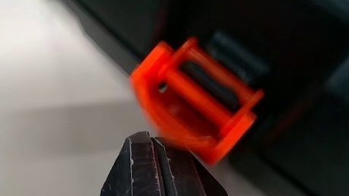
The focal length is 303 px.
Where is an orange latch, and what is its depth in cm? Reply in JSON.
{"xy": [199, 102], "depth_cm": 7.7}
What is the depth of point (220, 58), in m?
0.08
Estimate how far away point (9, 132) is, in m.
0.11
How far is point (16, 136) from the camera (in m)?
0.11
